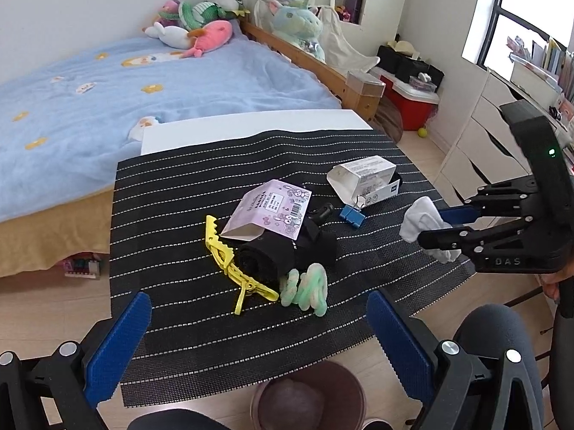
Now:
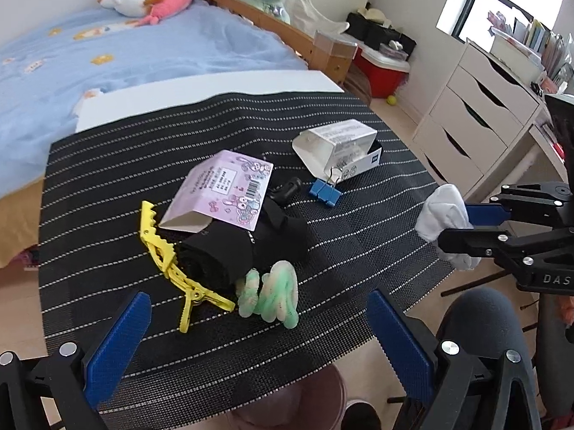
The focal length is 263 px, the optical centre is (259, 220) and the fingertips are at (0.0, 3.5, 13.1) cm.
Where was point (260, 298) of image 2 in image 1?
[298, 290]
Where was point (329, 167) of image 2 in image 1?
[356, 195]
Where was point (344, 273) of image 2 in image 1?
[365, 279]
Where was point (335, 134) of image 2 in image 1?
[361, 168]
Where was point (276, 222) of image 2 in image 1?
[313, 235]
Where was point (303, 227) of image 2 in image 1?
[333, 240]
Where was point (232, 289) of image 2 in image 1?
[277, 284]
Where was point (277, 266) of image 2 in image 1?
[312, 267]
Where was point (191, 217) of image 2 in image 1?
[248, 228]
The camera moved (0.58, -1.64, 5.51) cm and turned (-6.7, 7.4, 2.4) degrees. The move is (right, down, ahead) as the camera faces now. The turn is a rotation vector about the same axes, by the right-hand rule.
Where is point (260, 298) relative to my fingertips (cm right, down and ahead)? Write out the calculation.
In image 1: (298, 290)
Lens distortion: small
Corrected for the turn = (298, 290) rotated by (6.7, -7.4, -2.4) degrees = (265, 256)
Shift in y = 256 - 298 = -42 px
Pixels from centre = 256 - 220 = 36 px
Depth = (focal length · move down - pixels from centre · move ahead) / shift = (263 · (-1.64) - 36 · 5.51) / (-42) = (-431.32 - 198.36) / (-42) = -629.68 / (-42) = 15.0 cm
Right of the camera ≈ 0.1 cm
Down from the camera ≈ 4.6 cm
From the fingertips = (right, down, depth) - fingertips = (0.1, 4.6, 15.0) - (0.0, 3.5, 13.1) = (0.1, 1.1, 1.9) cm
Between the fingers? no
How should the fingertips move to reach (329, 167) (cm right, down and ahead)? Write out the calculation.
In image 1: (356, 195)
Lens distortion: too large to triangulate
Depth by eye ≈ 22.5 cm
Right of the camera ≈ 6.3 cm
Down from the camera ≈ -4.8 cm
From the fingertips = (right, down, depth) - fingertips = (6.3, -4.8, 22.5) - (0.0, 3.5, 13.1) = (6.3, -8.3, 9.4) cm
Between the fingers? no
